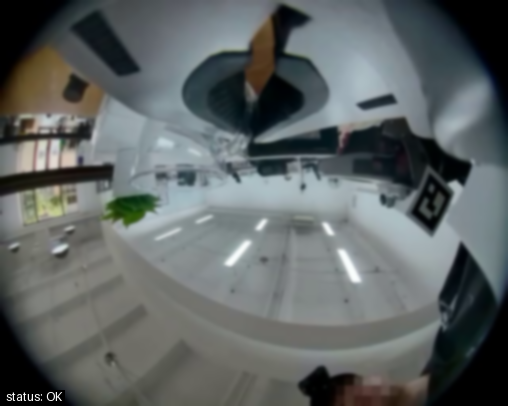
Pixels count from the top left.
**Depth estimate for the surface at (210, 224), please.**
~6.98 m

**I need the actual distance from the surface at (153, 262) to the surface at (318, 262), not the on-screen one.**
~5.88 m

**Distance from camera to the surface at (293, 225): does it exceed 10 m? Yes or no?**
No

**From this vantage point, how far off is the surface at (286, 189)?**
~6.00 m

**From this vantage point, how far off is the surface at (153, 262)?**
~3.56 m

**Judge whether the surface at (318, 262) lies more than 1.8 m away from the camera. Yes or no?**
Yes

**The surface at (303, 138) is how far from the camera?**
~0.41 m

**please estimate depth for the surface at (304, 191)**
~5.80 m

